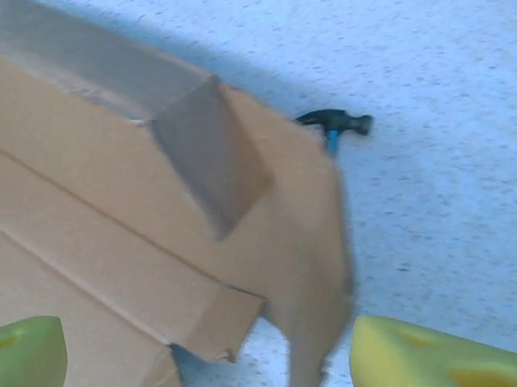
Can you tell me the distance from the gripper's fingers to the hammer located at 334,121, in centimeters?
Looks like 33.1 cm.
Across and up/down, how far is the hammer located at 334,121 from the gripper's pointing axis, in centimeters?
It's 11.0 cm right and 7.2 cm down.
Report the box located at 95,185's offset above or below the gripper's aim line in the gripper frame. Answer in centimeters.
Go 8.1 cm down.
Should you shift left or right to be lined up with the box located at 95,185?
Hmm, left.
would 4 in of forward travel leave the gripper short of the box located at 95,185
yes
